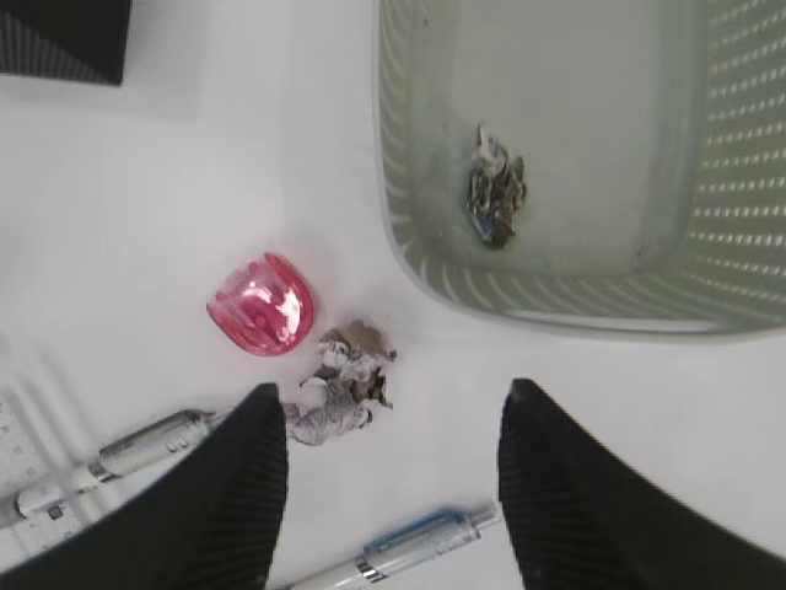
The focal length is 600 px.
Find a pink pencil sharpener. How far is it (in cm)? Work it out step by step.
Location: (260, 306)
Edges: (233, 273), (301, 342)
Size in pixels = √((301 - 233)² + (342 - 273)²) = 97 px
Real size ≈ 4.0 cm
Depth = focal length × real size / size in pixels = 600 × 4.0 / 97 = 24.7 cm
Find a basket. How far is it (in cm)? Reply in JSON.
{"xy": [737, 148], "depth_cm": 24.6}
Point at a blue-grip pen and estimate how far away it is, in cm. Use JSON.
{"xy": [394, 553], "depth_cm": 25.8}
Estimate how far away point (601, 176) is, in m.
0.268
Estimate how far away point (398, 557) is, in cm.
25.8
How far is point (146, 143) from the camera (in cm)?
26.4
